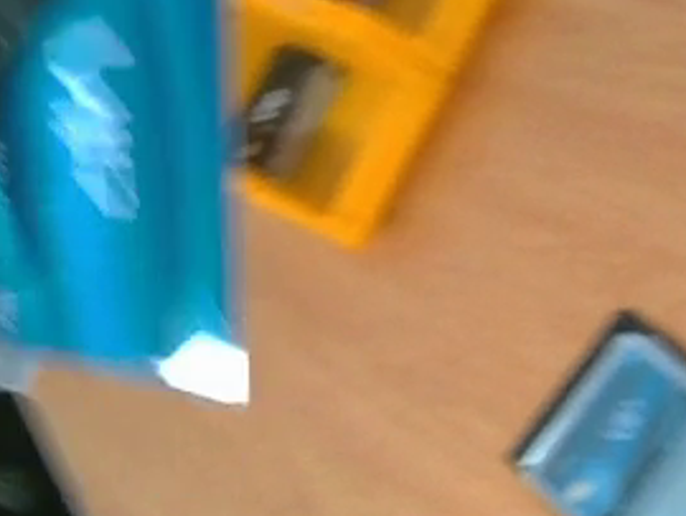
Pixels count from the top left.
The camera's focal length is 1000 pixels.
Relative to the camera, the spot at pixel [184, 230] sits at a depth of 0.139m.
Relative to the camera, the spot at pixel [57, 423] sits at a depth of 0.798m.
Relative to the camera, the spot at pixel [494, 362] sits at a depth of 0.569m.
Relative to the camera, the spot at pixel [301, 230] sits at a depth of 0.696m.
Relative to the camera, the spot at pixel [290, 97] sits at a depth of 0.702m.
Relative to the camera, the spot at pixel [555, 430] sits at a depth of 0.525m.
